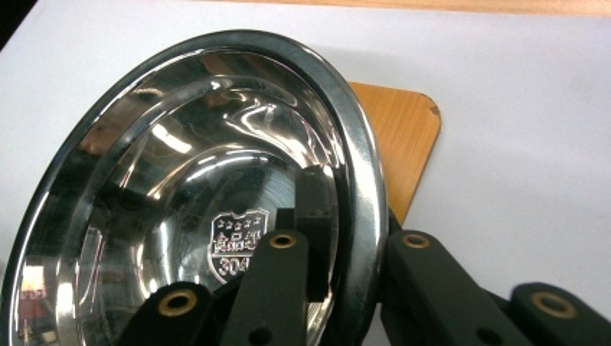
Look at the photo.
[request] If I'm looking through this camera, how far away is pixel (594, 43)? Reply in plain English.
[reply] It's 108 millimetres away.
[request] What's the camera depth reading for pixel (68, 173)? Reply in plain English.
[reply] It's about 142 millimetres away.
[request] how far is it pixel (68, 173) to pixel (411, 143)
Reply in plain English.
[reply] 150 millimetres
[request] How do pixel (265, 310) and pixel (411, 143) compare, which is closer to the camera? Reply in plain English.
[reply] The closer one is pixel (265, 310).
